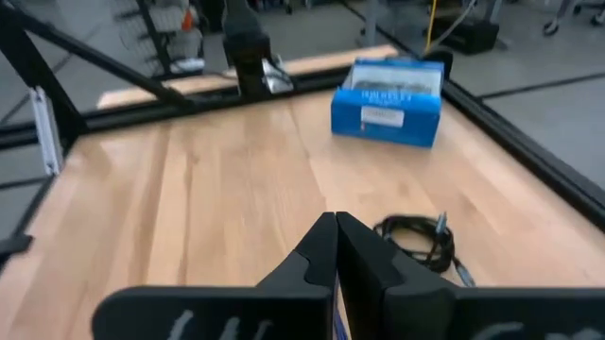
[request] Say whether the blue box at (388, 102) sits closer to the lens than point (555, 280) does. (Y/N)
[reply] N
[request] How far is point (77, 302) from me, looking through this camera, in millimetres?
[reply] 333 mm
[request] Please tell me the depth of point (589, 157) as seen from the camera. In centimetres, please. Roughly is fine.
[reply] 150 cm
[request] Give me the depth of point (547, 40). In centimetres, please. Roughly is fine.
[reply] 256 cm
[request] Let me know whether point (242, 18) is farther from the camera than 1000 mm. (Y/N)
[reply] N
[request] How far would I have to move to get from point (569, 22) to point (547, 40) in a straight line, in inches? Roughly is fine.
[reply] 21 in
